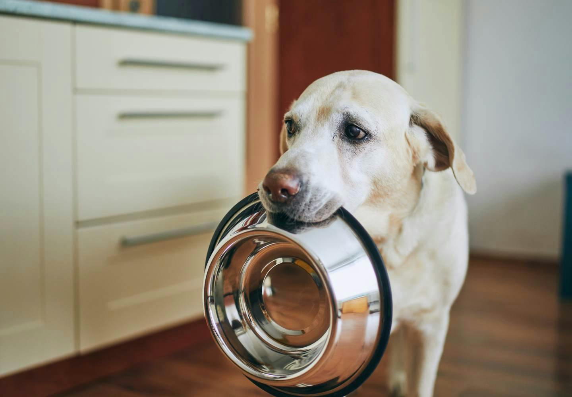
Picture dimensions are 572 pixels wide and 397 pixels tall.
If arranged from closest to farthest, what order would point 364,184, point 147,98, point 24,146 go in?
point 364,184
point 24,146
point 147,98

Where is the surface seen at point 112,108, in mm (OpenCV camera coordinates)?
(-465, -241, 1540)

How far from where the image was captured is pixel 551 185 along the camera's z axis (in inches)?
117

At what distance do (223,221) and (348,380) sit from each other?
1.13 feet

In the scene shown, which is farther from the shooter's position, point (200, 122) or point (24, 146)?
point (200, 122)

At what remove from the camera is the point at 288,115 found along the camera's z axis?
110 centimetres

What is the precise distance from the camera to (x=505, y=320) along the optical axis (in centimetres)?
215

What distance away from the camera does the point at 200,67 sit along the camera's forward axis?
174 cm

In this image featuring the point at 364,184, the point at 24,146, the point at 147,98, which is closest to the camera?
the point at 364,184

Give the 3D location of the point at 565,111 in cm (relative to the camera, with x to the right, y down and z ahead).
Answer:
(141, -44, 291)

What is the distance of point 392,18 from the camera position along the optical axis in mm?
2826

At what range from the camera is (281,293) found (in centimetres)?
106

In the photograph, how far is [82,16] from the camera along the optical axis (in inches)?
56.2

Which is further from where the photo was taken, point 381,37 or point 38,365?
point 381,37

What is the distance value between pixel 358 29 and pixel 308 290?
2225 mm

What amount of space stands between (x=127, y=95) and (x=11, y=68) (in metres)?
0.32

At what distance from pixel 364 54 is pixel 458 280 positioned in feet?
6.46

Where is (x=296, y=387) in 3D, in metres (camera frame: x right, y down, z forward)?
(0.02, 0.31, 0.94)

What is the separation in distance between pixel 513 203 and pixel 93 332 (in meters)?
2.34

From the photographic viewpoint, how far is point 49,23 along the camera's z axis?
1.38 metres

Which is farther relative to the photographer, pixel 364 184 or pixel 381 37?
pixel 381 37

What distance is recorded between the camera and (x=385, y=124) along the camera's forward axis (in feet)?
3.39

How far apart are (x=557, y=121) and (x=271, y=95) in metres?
1.52
